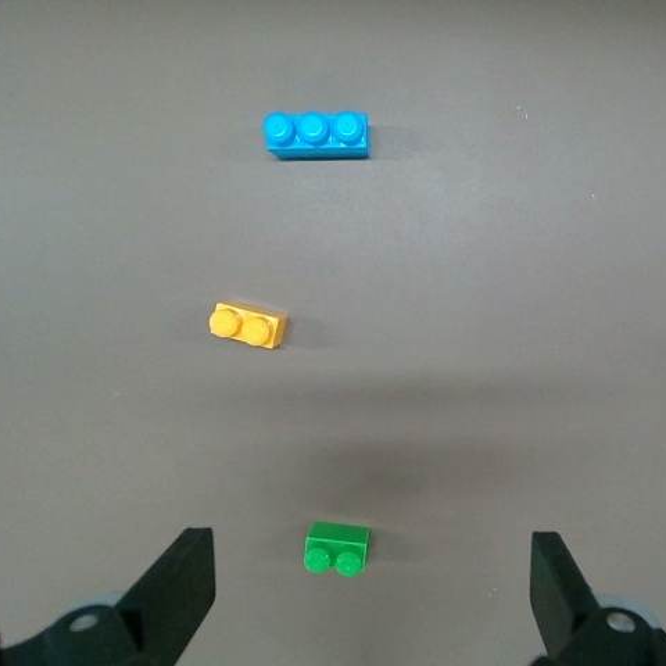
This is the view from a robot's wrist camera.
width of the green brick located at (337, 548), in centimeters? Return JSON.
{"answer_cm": 6.5}

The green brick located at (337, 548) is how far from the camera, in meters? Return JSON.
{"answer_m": 0.545}

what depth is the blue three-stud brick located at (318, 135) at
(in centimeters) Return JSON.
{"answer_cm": 48.7}

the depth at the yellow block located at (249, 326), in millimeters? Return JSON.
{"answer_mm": 512}

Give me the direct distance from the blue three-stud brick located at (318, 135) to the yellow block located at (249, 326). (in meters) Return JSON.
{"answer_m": 0.189}

